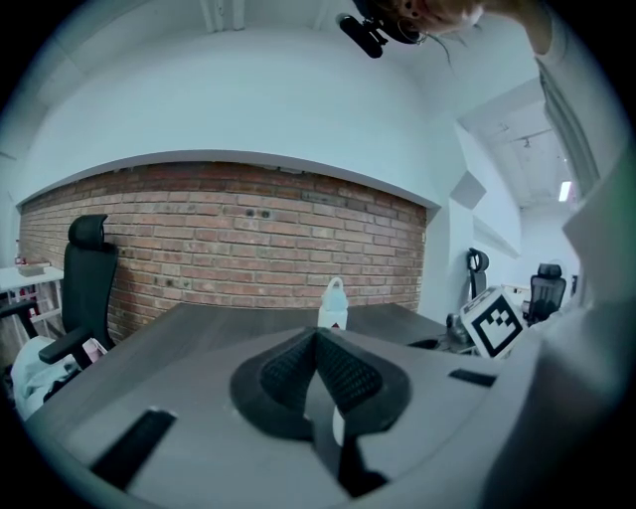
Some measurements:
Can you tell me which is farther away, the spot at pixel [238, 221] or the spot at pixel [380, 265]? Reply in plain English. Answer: That's the spot at pixel [380, 265].
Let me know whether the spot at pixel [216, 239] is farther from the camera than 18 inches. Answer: yes
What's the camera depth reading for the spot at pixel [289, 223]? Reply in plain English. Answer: Roughly 27.4 inches.
